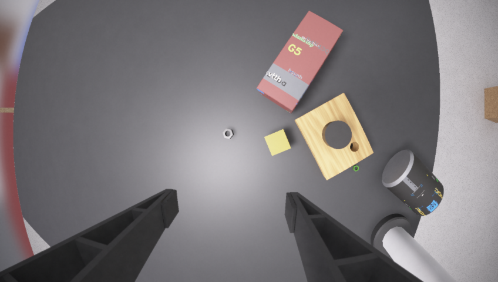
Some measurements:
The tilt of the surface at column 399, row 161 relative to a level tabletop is 90 degrees.
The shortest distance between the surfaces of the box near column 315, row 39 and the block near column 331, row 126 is 1.2 centimeters.
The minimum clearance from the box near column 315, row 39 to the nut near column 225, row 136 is 7.9 centimeters.
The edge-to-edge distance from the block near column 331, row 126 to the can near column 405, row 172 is 4.8 centimeters.
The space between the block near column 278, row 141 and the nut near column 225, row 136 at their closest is 5.6 centimeters.
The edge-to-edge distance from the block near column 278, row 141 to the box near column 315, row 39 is 2.9 centimeters.
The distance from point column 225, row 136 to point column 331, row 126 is 17.6 centimeters.
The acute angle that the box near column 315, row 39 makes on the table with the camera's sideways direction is 57 degrees.
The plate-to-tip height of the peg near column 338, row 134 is 2.5 centimeters.
